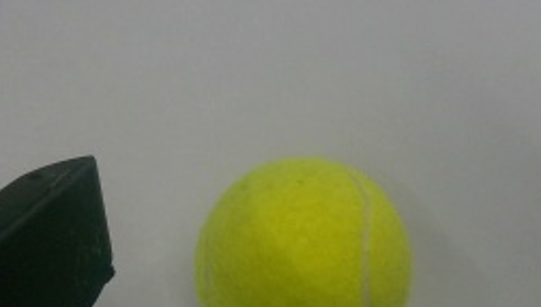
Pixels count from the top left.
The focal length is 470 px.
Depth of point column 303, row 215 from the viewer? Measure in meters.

Approximately 0.120 meters.

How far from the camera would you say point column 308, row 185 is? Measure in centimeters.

Point column 308, row 185 sits about 12.5 centimeters away.

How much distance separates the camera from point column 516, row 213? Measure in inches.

Approximately 7.2 inches.

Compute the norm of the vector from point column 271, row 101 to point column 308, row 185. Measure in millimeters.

Estimated: 101 millimeters.

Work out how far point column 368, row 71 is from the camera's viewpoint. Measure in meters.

Close to 0.226 meters.

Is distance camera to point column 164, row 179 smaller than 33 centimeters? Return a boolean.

True

